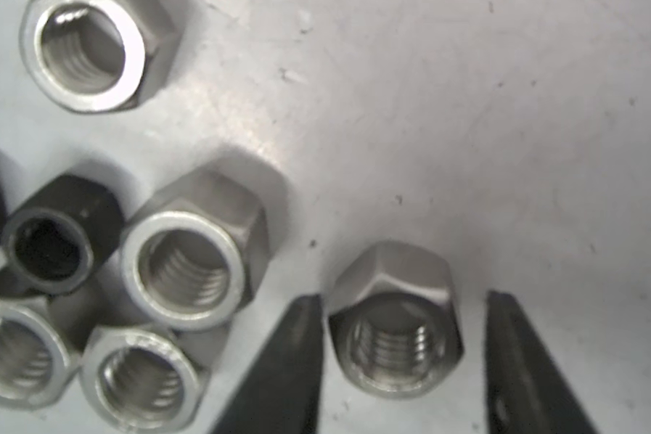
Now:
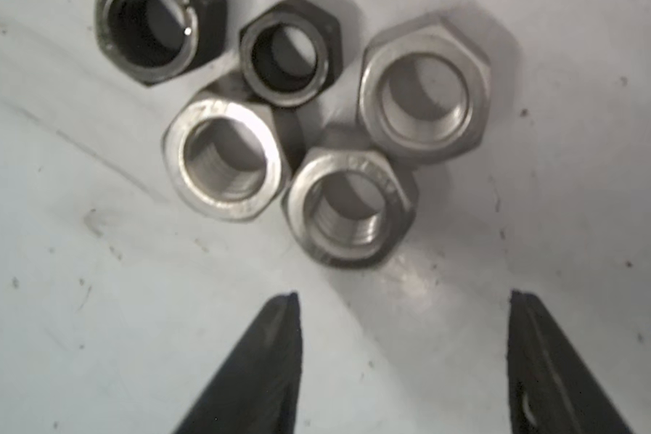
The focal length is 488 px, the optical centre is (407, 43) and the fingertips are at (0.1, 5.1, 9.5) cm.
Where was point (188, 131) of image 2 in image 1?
out of view
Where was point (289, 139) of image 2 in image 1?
[71, 323]
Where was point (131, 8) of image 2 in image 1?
out of view
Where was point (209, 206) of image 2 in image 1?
[7, 399]
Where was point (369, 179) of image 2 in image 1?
[153, 351]
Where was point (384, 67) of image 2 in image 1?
[138, 248]
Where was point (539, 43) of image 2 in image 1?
[310, 177]
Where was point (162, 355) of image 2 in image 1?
out of view
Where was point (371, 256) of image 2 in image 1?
[176, 421]
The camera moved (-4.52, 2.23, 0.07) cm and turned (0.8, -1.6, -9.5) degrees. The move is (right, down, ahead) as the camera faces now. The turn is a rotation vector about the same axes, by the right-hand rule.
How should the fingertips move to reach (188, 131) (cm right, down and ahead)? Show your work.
Match in image 1: out of view, so can't triangulate
Depth by eye ~ 9.2 cm
Right of the camera ~ -4.1 cm
Down from the camera ~ 1.5 cm
From the fingertips = (right, down, depth) - fingertips = (-4.1, 1.5, 9.2) - (0.1, 5.1, 9.5) = (-4.2, -3.6, -0.3) cm
Between the fingers? no
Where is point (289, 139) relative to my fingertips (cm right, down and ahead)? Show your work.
Match in image 1: (71, 323)
Lens distortion: small
With the camera's turn undone = (71, 323) rotated by (-0.8, 1.6, 9.5) degrees = (47, 269)
Disparity in x = 47 - 289 = -242 px
Pixels from centre = 47 - 407 = -360 px
Depth = (focal length * move right - pixels from centre * move ahead) / disparity = (488 * (-4.52) - (-360) * 0.07) / (-242) = (-2205.76 - (-25.2)) / (-242) = -2180.56 / (-242) = 9.0 cm
Right of the camera = (x - centre x) * depth / focal length = (289 - 407) * 9.0 / 488 = -2.2 cm
Down from the camera = (y - centre y) * depth / focal length = (139 - 43) * 9.0 / 488 = 1.8 cm
From the fingertips = (right, down, depth) - fingertips = (-2.2, 1.8, 9.0) - (0.1, 5.1, 9.5) = (-2.3, -3.3, -0.5) cm
Between the fingers? no
